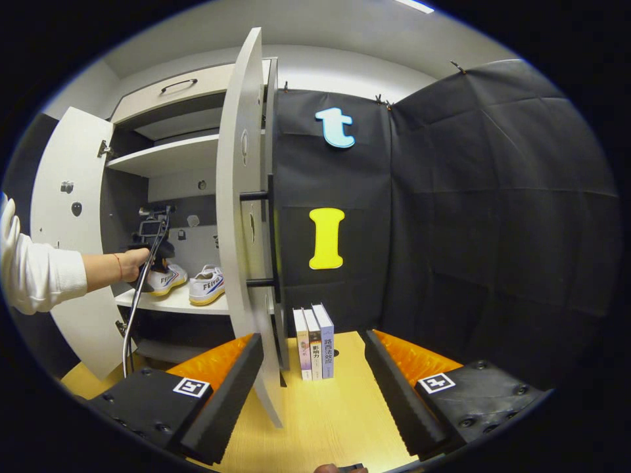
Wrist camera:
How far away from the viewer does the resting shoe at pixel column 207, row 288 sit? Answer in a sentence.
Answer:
From the lens, the resting shoe at pixel column 207, row 288 is about 0.458 m away.
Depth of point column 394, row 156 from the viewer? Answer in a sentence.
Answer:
In this image, the depth of point column 394, row 156 is roughly 1.045 m.
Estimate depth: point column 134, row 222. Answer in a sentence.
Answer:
From where the picture was taken, point column 134, row 222 is about 0.531 m away.
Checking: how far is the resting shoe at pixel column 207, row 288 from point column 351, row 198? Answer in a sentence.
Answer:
The straight-line distance between the resting shoe at pixel column 207, row 288 and point column 351, row 198 is 0.807 m.
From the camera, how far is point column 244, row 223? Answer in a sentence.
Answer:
From the lens, point column 244, row 223 is about 0.219 m away.
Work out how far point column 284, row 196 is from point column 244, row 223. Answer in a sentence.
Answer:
The distance of point column 284, row 196 from point column 244, row 223 is about 0.754 m.
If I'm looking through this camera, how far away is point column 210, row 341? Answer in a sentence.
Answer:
The range from the camera to point column 210, row 341 is 0.531 m.
